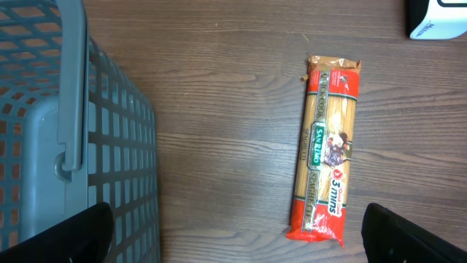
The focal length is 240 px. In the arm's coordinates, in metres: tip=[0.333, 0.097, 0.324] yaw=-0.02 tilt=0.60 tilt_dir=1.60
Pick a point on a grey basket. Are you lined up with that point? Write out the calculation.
Grey basket: at (78, 121)
Where the gripper would land if lowered straight down: (240, 177)
Gap right in the image ≈ -0.112 m
Gap up in the image ≈ 0.050 m
Image right, in the arm's axes = (cos(yaw), sin(yaw)) = (cos(-0.02), sin(-0.02)) = (1.000, -0.020)
Image up, in the arm's axes = (-sin(yaw), cos(yaw)) = (0.020, 1.000)
Move = gap right * image right + gap up * image up = -0.112 * (1.000, -0.020) + 0.050 * (0.020, 1.000) = (-0.111, 0.052) m
Target = tip + move = (0.333, 0.097) + (-0.111, 0.052) = (0.222, 0.149) m
Length of the move = sqrt((-0.111)^2 + 0.052^2) = 0.123 m
Lined up (within 0.02 m)? 0.123 >= 0.02, so no
